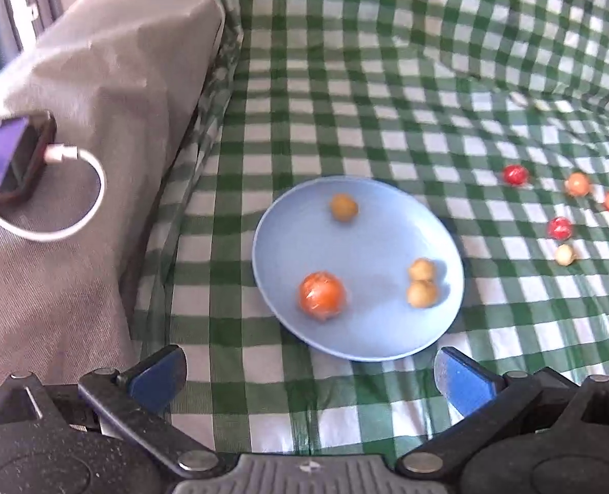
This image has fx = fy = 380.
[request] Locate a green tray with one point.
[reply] Green tray not found.
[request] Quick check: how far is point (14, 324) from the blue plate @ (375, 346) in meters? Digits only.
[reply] 0.263
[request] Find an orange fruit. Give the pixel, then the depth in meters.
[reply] (321, 296), 0.299 m
